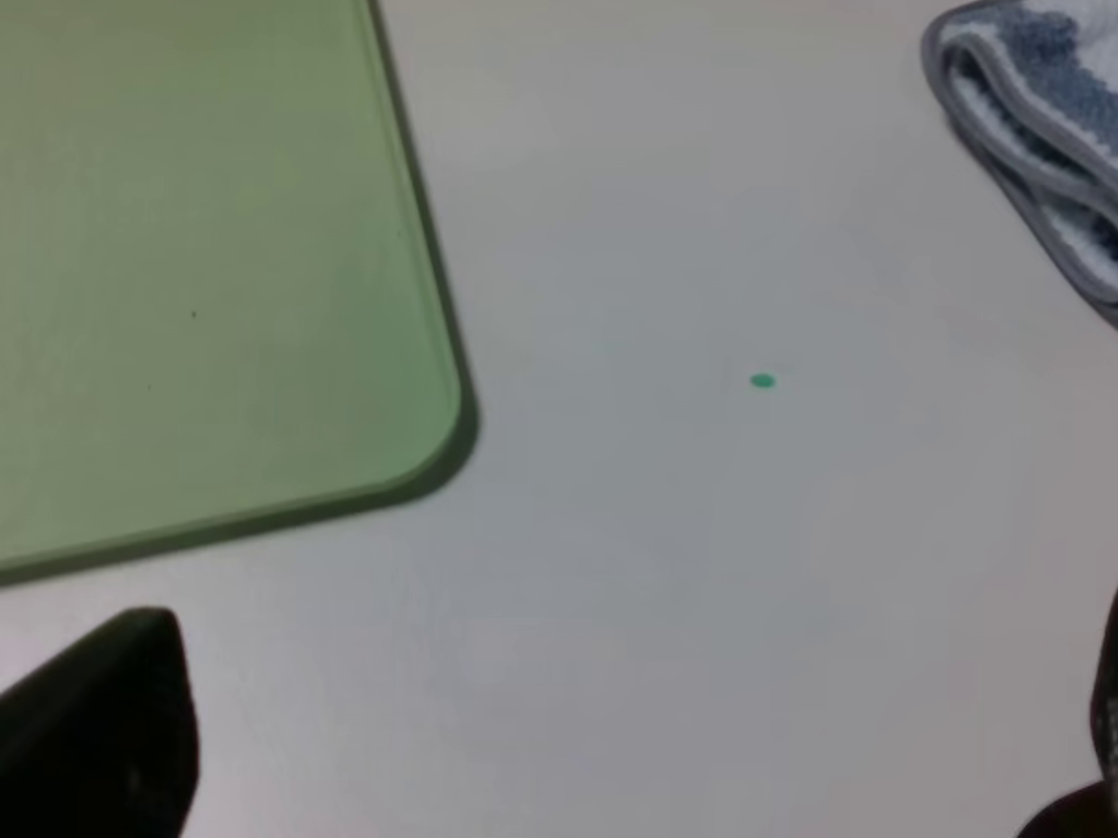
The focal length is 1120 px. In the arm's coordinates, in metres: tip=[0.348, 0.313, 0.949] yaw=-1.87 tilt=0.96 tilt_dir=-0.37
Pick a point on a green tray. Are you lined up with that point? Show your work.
Green tray: pixel (228, 356)
Going straight down, the gripper lands: below the picture
Gap right in the picture ≈ -0.110 m
Gap up in the picture ≈ 0.179 m
Picture right, in the arm's axes = (cos(yaw), sin(yaw)) = (cos(-1.87), sin(-1.87)) = (-0.295, -0.956)
Picture up, in the arm's axes = (-sin(yaw), cos(yaw)) = (0.956, -0.295)
Move = gap right × picture right + gap up × picture up = -0.110 × (-0.295, -0.956) + 0.179 × (0.956, -0.295) = (0.204, 0.052) m
New position = tip + move = (0.348, 0.313) + (0.204, 0.052) = (0.552, 0.365) m
Length of the move = √(0.204² + 0.052²) = 0.211 m
Lined up (within 0.02 m)? 0.211 ≥ 0.02, so no
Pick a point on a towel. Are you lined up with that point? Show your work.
Towel: pixel (1059, 78)
Going straight down, the gripper lands: below the picture
Gap right in the picture ≈ 0.193 m
Gap up in the picture ≈ 0.292 m
Picture right, in the arm's axes = (cos(yaw), sin(yaw)) = (cos(-1.87), sin(-1.87)) = (-0.295, -0.956)
Picture up, in the arm's axes = (-sin(yaw), cos(yaw)) = (0.956, -0.295)
Move = gap right × picture right + gap up × picture up = 0.193 × (-0.295, -0.956) + 0.292 × (0.956, -0.295) = (0.222, -0.271) m
New position = tip + move = (0.348, 0.313) + (0.222, -0.271) = (0.570, 0.042) m
Length of the move = √(0.222² + (-0.271)²) = 0.350 m
Lined up (within 0.02 m)? 0.350 ≥ 0.02, so no
